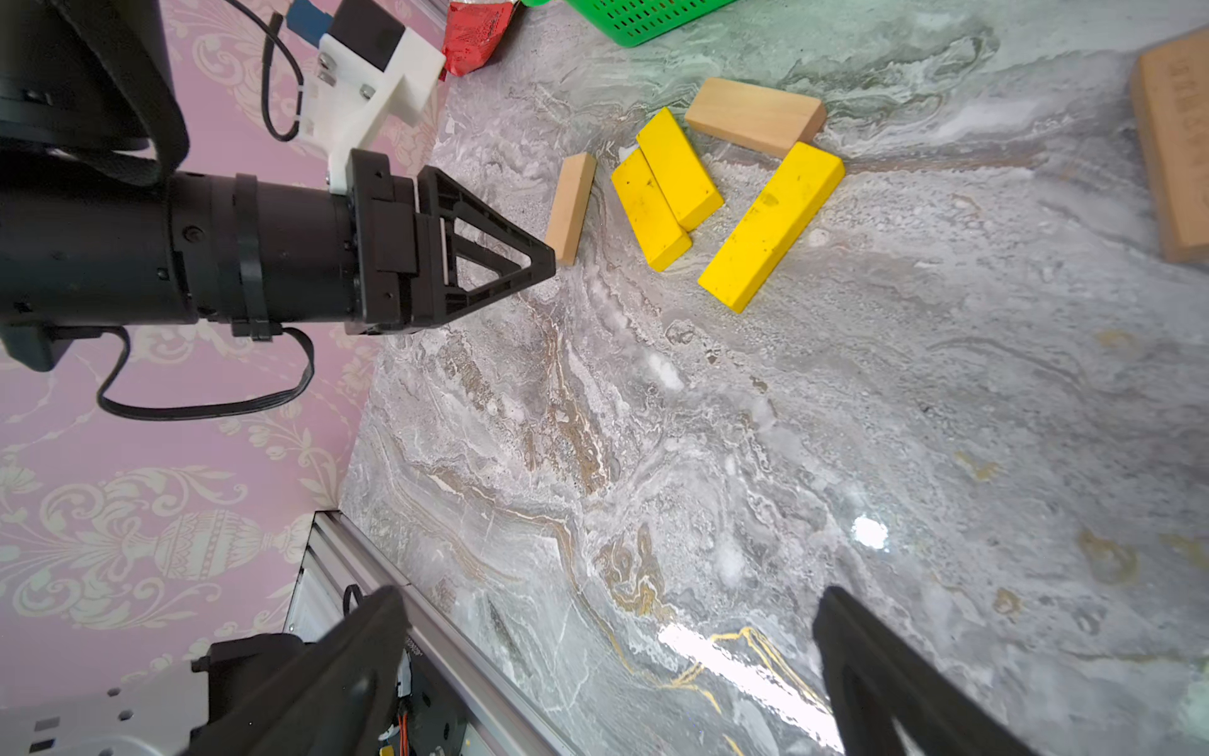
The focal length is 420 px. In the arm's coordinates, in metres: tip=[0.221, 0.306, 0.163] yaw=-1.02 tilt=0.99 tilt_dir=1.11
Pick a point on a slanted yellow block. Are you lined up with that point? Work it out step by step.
Slanted yellow block: pixel (677, 169)
Going straight down, the gripper lands at: (804, 567)
Error right in the image ≈ -0.043 m
Error up in the image ≈ 0.233 m
Image right, in the arm's axes = (cos(yaw), sin(yaw)) = (cos(-1.02), sin(-1.02)) = (0.523, -0.852)
Image up, in the arm's axes = (-sin(yaw), cos(yaw)) = (0.852, 0.523)
Move = error right × image right + error up × image up = -0.043 × (0.523, -0.852) + 0.233 × (0.852, 0.523) = (0.176, 0.158) m
Goal = tip + move = (0.221, 0.306) + (0.176, 0.158) = (0.397, 0.464) m
Distance to move = √(0.176² + 0.158²) = 0.237 m
Lined up (within 0.02 m)? 0.237 ≥ 0.02, so no
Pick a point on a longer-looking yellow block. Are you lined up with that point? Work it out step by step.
Longer-looking yellow block: pixel (808, 177)
Going straight down, the gripper lands at: (804, 567)
Error right in the image ≈ 0.034 m
Error up in the image ≈ 0.185 m
Image right, in the arm's axes = (cos(yaw), sin(yaw)) = (cos(-1.02), sin(-1.02)) = (0.523, -0.852)
Image up, in the arm's axes = (-sin(yaw), cos(yaw)) = (0.852, 0.523)
Move = error right × image right + error up × image up = 0.034 × (0.523, -0.852) + 0.185 × (0.852, 0.523) = (0.175, 0.068) m
Goal = tip + move = (0.221, 0.306) + (0.175, 0.068) = (0.396, 0.374) m
Distance to move = √(0.175² + 0.068²) = 0.188 m
Lined up (within 0.02 m)? 0.188 ≥ 0.02, so no
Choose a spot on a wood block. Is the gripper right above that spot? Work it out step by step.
Wood block: pixel (766, 119)
Going straight down, the gripper lands at: (804, 567)
Error right in the image ≈ 0.017 m (measured parallel to the ground, though from here the point appears left of the landing spot)
Error up in the image ≈ 0.234 m
Image right, in the arm's axes = (cos(yaw), sin(yaw)) = (cos(-1.02), sin(-1.02)) = (0.523, -0.852)
Image up, in the arm's axes = (-sin(yaw), cos(yaw)) = (0.852, 0.523)
Move = error right × image right + error up × image up = 0.017 × (0.523, -0.852) + 0.234 × (0.852, 0.523) = (0.208, 0.108) m
Goal = tip + move = (0.221, 0.306) + (0.208, 0.108) = (0.429, 0.414) m
Distance to move = √(0.208² + 0.108²) = 0.234 m
Lined up (within 0.02 m)? 0.234 ≥ 0.02, so no
